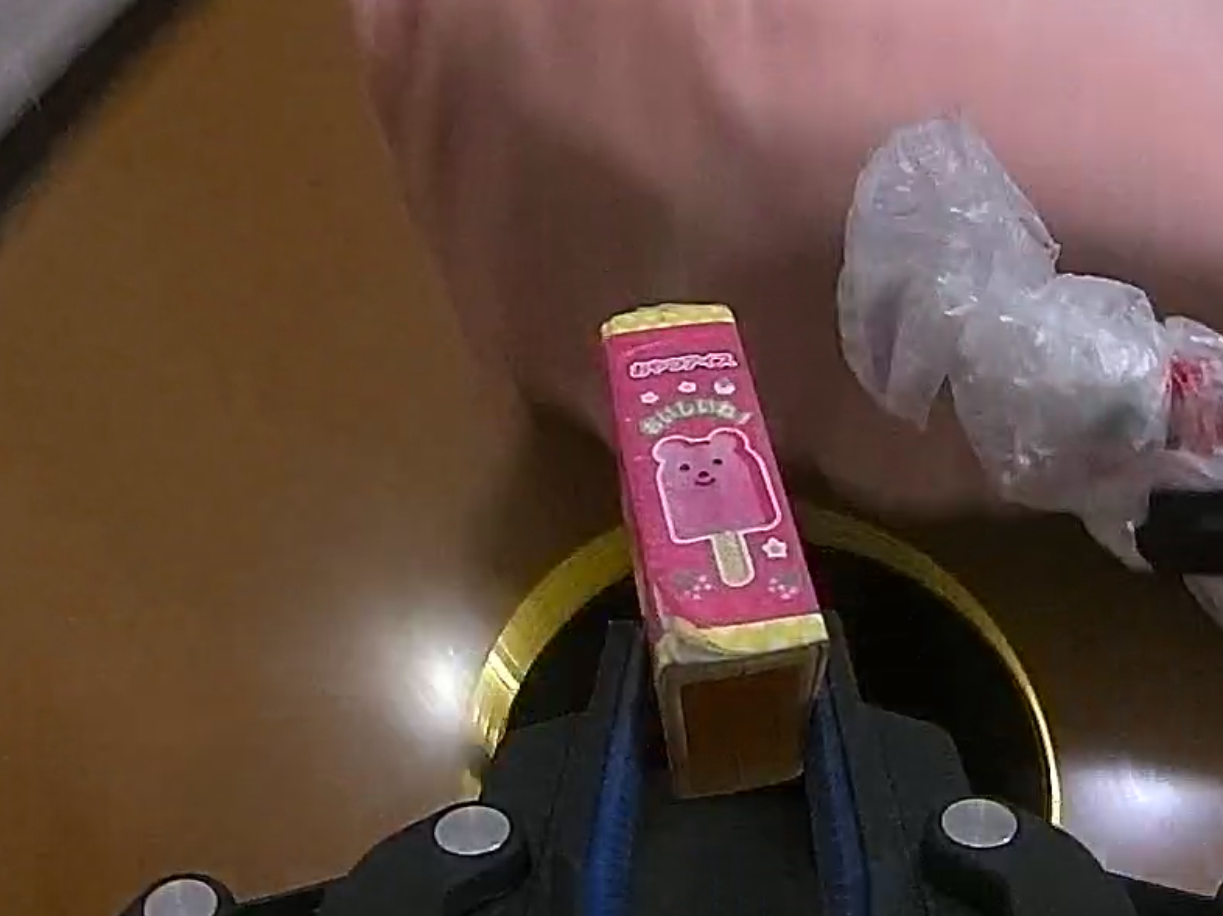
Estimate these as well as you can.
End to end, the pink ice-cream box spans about 66 millimetres.
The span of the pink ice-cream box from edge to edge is 19 millimetres.
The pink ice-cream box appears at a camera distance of 102 millimetres.
